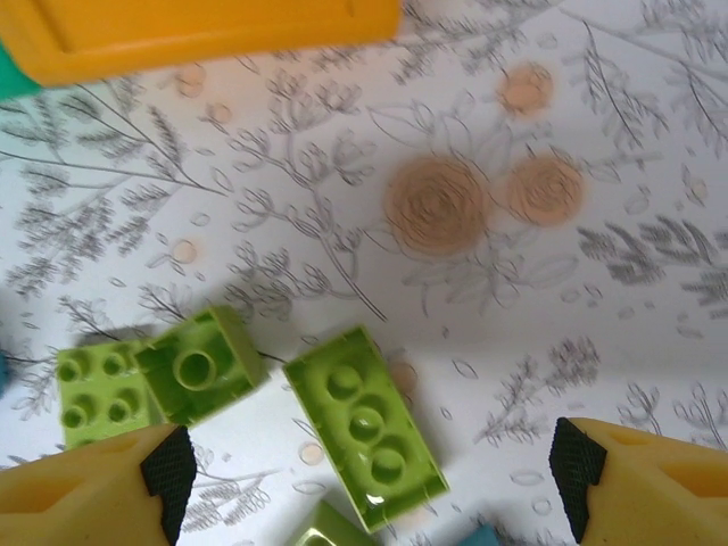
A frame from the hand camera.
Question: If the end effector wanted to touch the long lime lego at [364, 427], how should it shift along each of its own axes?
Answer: Left by 0.2 cm / down by 4.3 cm / forward by 4.8 cm

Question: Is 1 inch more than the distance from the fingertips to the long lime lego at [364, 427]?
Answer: Nope

